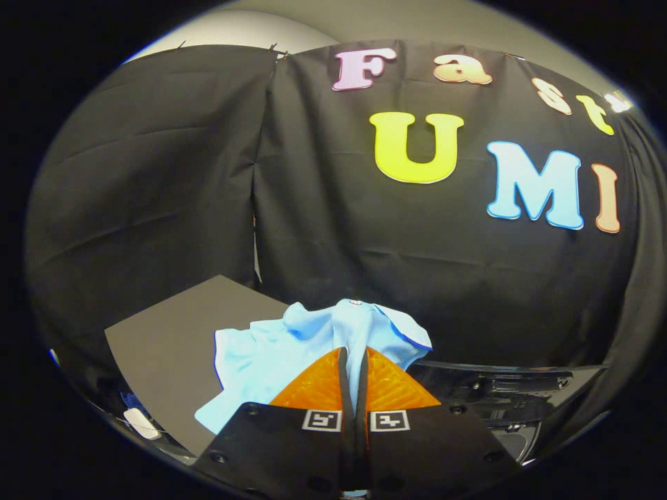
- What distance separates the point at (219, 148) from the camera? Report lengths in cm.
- I'd estimate 74.2 centimeters.
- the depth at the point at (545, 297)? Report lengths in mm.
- Maybe 501 millimeters.
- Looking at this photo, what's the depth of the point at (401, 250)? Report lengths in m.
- The camera is 0.767 meters from the point at (401, 250).
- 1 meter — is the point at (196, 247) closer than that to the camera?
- Yep.
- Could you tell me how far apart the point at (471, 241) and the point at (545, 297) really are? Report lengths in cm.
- 37.0 centimeters or so.
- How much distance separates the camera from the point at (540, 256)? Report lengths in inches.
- That's 19.6 inches.
